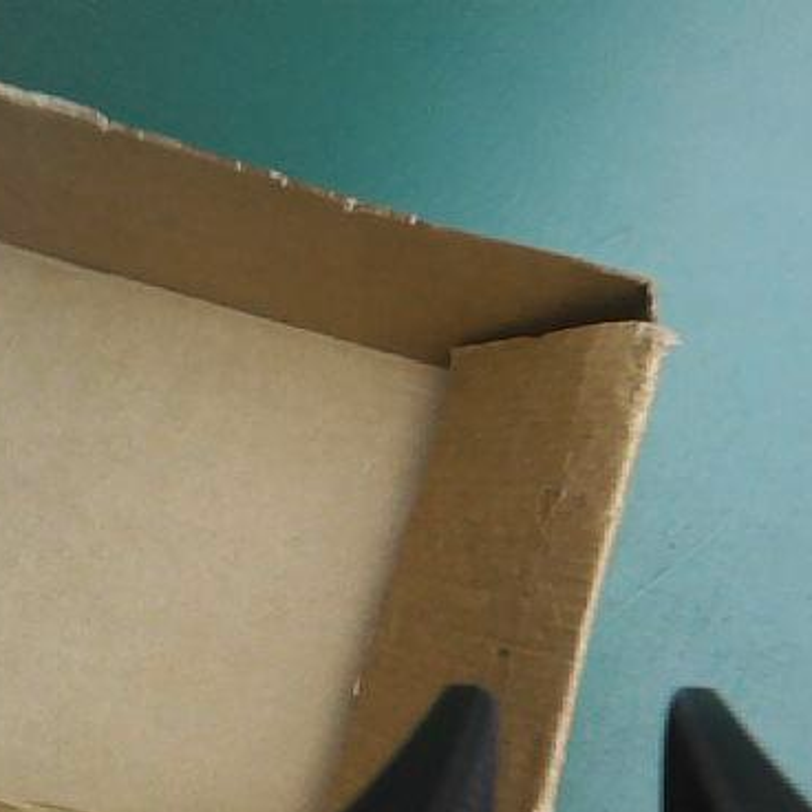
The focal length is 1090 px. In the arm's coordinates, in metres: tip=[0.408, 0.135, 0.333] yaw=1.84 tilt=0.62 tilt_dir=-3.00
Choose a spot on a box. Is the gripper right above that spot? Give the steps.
Box: pixel (248, 457)
Where the gripper would land: (495, 757)
Gap right in the image: about -0.085 m
Gap up in the image: about 0.094 m
Image right, in the arm's axes = (cos(yaw), sin(yaw)) = (cos(1.84), sin(1.84)) = (-0.266, 0.964)
Image up, in the arm's axes = (-sin(yaw), cos(yaw)) = (-0.964, -0.266)
Move = gap right * image right + gap up * image up = -0.085 * (-0.266, 0.964) + 0.094 * (-0.964, -0.266) = (-0.068, -0.107) m
Goal = tip + move = (0.408, 0.135) + (-0.068, -0.107) = (0.340, 0.028) m
Distance to move = sqrt((-0.068)^2 + (-0.107)^2) = 0.127 m
Lined up (within 0.02 m)? 0.127 >= 0.02, so no
